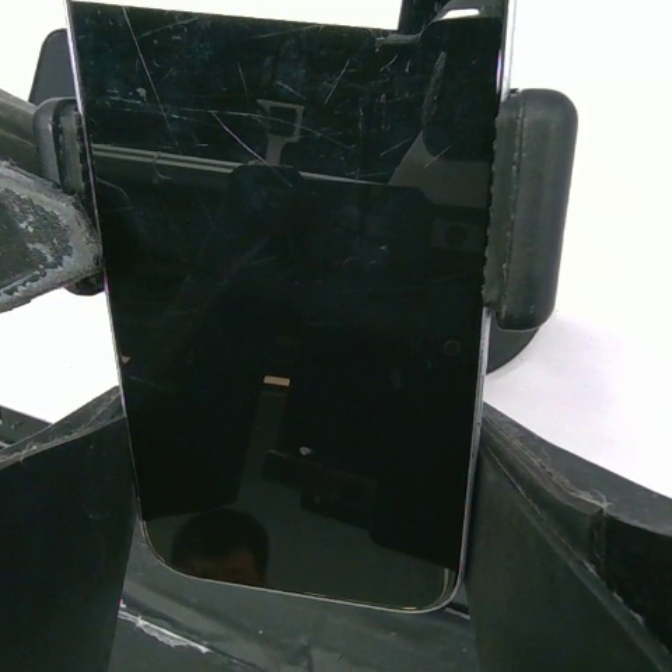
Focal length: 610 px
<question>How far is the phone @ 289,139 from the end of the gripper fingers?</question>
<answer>approx 7.4 centimeters</answer>
